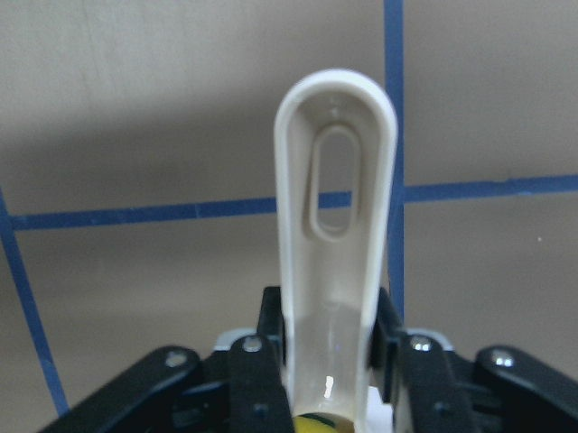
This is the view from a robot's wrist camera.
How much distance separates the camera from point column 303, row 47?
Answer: 23.0 cm, roughly.
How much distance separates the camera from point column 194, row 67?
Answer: 23.8 cm, roughly.
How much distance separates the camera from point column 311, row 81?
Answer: 12.6 cm, roughly.
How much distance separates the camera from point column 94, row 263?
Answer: 27.1 cm, roughly.
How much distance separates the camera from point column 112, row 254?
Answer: 27.0 cm, roughly.
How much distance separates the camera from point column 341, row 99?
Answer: 14.3 cm, roughly.
